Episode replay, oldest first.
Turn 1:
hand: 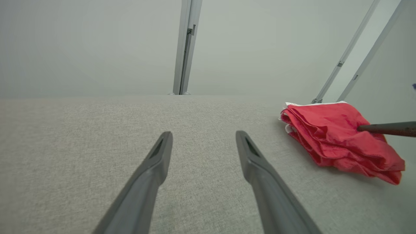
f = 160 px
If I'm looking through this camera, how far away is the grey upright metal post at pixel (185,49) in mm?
603 mm
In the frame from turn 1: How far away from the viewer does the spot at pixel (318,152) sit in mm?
229 mm
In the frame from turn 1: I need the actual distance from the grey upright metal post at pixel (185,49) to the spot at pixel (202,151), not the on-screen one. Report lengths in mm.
491 mm
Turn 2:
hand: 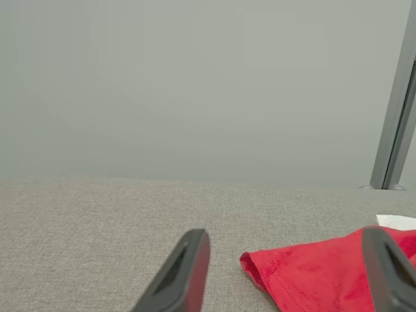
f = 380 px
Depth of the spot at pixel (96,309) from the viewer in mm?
264 mm
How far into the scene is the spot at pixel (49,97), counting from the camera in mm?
736 mm
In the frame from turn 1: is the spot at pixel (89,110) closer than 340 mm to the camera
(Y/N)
Y
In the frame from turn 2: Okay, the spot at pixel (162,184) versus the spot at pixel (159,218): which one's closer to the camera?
the spot at pixel (159,218)
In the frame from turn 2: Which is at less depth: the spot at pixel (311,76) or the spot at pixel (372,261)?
the spot at pixel (372,261)
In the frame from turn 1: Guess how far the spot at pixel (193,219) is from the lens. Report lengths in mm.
141 mm
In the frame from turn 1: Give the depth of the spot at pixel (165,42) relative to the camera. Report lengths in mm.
554 mm
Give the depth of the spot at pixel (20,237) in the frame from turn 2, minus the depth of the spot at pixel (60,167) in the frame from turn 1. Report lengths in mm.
198 mm
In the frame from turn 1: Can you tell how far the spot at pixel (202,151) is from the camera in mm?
213 mm
